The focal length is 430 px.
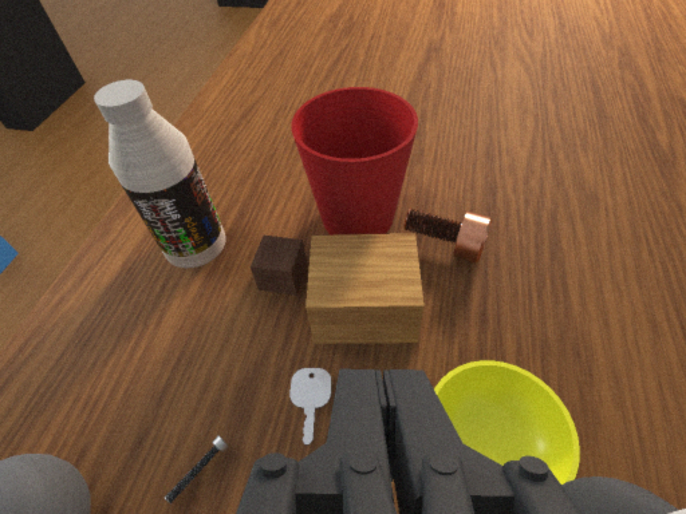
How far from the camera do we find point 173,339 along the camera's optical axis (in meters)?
0.319

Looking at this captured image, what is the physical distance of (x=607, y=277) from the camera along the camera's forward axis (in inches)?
13.07

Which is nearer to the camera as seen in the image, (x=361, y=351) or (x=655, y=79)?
(x=361, y=351)

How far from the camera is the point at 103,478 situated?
261 millimetres

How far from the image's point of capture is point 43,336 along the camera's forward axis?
1.069 feet

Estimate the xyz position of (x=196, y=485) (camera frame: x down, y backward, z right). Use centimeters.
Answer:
(13.7, -25.6, -8.8)

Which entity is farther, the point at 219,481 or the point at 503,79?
the point at 503,79

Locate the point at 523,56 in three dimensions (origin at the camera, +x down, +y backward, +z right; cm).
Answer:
(-25.7, -54.7, 23.1)

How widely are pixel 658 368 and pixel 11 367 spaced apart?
45.4 centimetres

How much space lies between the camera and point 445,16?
0.630m

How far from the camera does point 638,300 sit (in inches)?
12.53

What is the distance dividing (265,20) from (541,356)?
2.027 ft

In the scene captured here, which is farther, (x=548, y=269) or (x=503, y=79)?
(x=503, y=79)

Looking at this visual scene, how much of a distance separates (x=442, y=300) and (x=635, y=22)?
1.810 ft

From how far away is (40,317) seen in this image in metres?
0.337

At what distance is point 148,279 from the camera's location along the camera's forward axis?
0.355 m

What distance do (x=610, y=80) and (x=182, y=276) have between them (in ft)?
1.713
